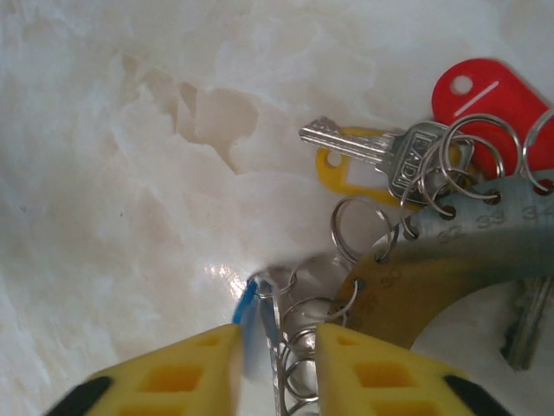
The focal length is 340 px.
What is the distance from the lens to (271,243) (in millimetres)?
127

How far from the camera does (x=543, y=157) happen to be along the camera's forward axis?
9.1 cm

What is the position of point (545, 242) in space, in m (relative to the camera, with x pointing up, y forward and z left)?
(-0.008, 0.084, -0.067)

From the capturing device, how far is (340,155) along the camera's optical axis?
116 millimetres

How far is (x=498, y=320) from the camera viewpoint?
10.0 cm

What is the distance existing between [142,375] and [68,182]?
139 mm

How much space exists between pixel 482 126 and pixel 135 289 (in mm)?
149

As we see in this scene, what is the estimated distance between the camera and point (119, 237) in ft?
0.515

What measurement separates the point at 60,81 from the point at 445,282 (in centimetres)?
19.4

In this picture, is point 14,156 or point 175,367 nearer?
point 175,367

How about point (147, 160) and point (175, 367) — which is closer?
point (175, 367)

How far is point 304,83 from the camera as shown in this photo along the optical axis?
120mm

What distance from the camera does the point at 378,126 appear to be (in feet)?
0.365

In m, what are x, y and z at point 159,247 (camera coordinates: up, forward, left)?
(-0.016, 0.148, 0.051)

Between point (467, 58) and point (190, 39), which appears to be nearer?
point (467, 58)

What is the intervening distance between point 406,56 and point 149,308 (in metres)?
0.142

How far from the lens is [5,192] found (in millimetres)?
190
